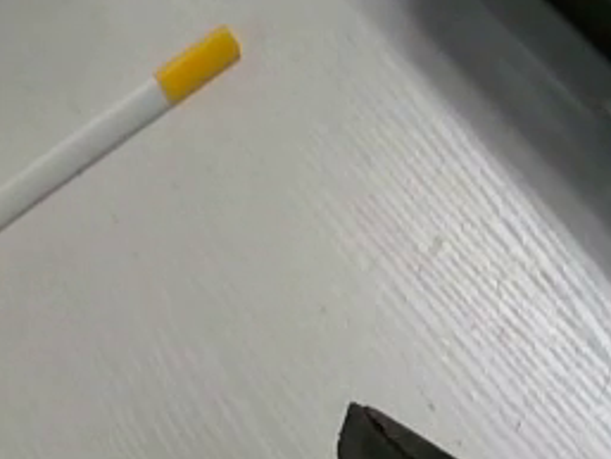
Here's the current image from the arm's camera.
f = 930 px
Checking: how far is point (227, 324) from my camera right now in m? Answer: ~0.311 m
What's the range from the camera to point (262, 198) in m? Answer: ~0.321 m
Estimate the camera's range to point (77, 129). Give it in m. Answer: ~0.337 m
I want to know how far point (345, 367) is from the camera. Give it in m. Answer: ~0.302 m
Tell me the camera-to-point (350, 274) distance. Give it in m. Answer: ~0.310 m
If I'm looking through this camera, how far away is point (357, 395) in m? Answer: ~0.299 m
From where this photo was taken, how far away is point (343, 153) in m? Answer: ~0.322 m
